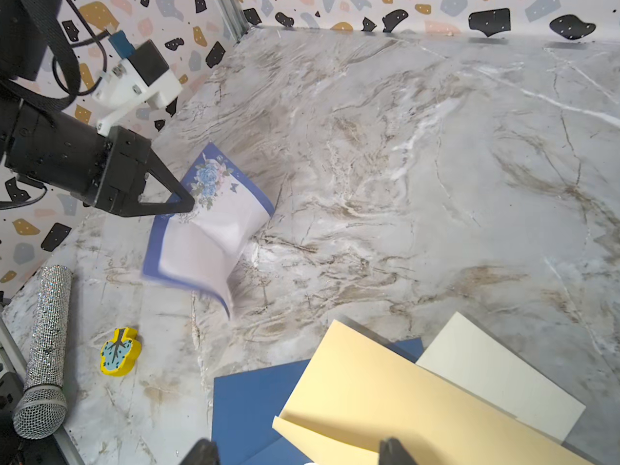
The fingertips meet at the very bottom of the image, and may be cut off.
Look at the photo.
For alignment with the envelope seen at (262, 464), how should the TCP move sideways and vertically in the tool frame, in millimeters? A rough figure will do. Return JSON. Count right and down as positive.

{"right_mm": -36, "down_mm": 196}

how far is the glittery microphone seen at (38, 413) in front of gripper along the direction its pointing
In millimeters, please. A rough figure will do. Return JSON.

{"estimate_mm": 197}

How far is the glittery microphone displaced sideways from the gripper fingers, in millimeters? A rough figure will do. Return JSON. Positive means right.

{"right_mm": -296}

